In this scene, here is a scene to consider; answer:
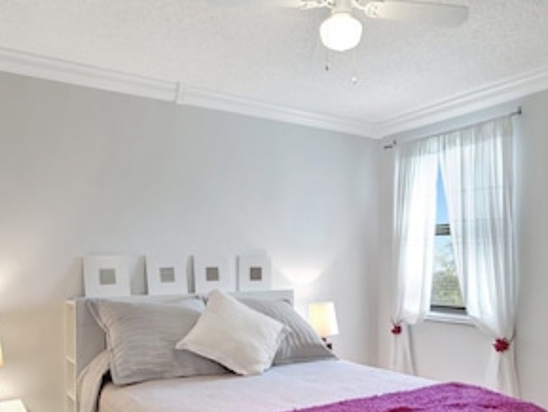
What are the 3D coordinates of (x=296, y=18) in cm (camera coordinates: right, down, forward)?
(12, -90, 275)

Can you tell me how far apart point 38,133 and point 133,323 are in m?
1.28

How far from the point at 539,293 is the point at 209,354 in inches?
83.2

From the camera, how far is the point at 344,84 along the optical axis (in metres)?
3.68

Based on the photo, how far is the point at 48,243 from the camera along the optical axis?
128 inches

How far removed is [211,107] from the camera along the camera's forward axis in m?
3.92

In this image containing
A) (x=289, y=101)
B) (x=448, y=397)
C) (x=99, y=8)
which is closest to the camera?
(x=448, y=397)

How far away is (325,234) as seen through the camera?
4397 mm

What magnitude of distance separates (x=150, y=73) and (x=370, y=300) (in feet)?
8.31

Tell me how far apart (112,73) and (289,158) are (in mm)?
1409

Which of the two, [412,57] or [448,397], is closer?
[448,397]

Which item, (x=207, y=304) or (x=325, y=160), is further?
(x=325, y=160)

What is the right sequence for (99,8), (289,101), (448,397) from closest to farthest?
1. (448,397)
2. (99,8)
3. (289,101)

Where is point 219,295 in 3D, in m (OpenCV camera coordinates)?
(-0.32, 0.54, 3.18)

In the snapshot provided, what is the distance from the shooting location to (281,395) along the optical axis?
7.81 feet

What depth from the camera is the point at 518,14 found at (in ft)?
8.74

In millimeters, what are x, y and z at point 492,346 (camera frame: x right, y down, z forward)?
(1506, 970, 3537)

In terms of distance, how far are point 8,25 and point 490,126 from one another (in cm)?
291

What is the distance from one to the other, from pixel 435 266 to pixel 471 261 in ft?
1.45

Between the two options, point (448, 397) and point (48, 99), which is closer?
point (448, 397)

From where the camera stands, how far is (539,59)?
3.22 m

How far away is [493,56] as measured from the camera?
317cm

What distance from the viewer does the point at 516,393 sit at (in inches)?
131
